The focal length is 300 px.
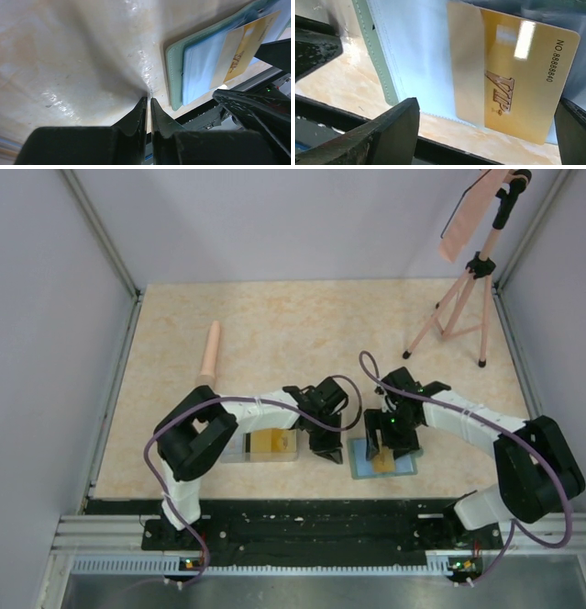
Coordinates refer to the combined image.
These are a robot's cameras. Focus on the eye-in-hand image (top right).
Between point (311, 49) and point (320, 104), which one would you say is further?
point (320, 104)

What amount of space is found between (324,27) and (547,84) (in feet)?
0.414

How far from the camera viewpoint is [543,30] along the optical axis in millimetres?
111

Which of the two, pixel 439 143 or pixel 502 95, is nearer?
pixel 502 95

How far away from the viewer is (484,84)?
0.147 meters

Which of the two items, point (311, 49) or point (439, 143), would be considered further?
point (439, 143)

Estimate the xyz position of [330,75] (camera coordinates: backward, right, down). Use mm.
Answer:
(-227, -76, -5)

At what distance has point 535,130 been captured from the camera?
0.515 ft

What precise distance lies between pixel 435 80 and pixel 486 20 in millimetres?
55

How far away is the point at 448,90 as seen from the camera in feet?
0.546

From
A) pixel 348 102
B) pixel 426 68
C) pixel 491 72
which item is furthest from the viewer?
pixel 348 102

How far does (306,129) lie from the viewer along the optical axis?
0.319 metres

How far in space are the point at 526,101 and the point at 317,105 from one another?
0.204 m

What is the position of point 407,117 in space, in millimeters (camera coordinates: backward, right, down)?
(-130, -13, 14)

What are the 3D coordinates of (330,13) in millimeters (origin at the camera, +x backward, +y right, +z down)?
(-175, -59, -38)

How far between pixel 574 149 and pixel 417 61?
0.088 metres

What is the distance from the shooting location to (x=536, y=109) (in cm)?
14.5

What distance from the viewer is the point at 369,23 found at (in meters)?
0.163

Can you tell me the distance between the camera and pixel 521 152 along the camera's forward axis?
8.00 inches

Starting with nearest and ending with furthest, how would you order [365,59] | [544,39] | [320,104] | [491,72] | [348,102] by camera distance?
[544,39]
[491,72]
[365,59]
[348,102]
[320,104]

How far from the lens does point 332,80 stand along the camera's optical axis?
230 mm

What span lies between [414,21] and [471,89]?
44mm

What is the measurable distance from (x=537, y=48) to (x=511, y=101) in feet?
0.125
